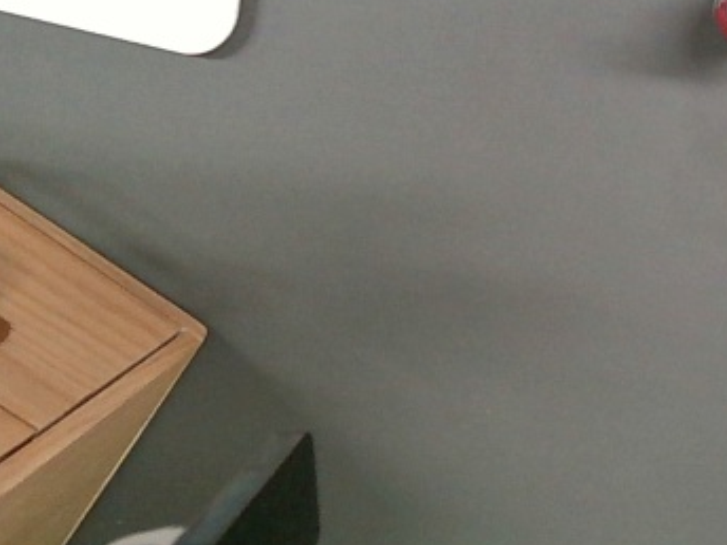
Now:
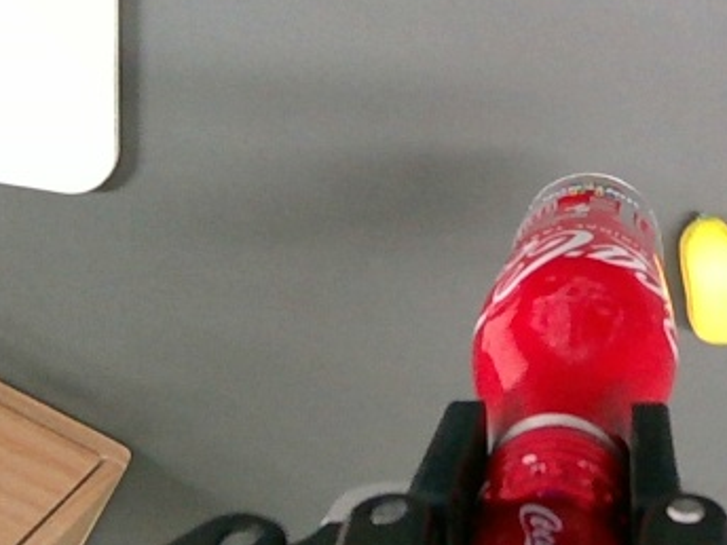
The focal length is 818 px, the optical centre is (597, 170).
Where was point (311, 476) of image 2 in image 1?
[383, 365]
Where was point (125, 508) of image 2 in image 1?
[193, 389]
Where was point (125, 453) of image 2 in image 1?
[202, 329]
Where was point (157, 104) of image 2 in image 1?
out of view
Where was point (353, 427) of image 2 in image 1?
[431, 316]
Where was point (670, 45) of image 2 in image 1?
out of view
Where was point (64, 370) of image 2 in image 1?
[152, 239]
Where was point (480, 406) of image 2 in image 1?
on the gripper
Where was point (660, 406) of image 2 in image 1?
on the gripper
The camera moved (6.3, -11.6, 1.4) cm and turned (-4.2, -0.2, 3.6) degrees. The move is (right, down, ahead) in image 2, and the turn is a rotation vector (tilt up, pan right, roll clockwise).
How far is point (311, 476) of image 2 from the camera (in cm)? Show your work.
In image 1: (383, 365)
Lens distortion: small
Without the rotation = (383, 365) rotated by (4.2, 0.2, -3.6) degrees = (400, 315)
Disparity in y = 315 - 476 = -161 px
Pixels from centre = 315 - 170 = 145 px
Depth = (focal length * move down - pixels from centre * move ahead) / disparity = (818 * (-11.6) - 145 * 1.4) / (-161) = (-9488.8 - 203) / (-161) = -9691.8 / (-161) = 60.2 cm
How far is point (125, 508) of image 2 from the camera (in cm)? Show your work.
In image 1: (193, 389)
Lens distortion: small
Without the rotation = (193, 389) rotated by (4.2, 0.2, -3.6) degrees = (216, 350)
Disparity in y = 350 - 508 = -158 px
Pixels from centre = 350 - 170 = 180 px
Depth = (focal length * move down - pixels from centre * move ahead) / disparity = (818 * (-11.6) - 180 * 1.4) / (-158) = (-9488.8 - 252) / (-158) = -9740.8 / (-158) = 61.7 cm
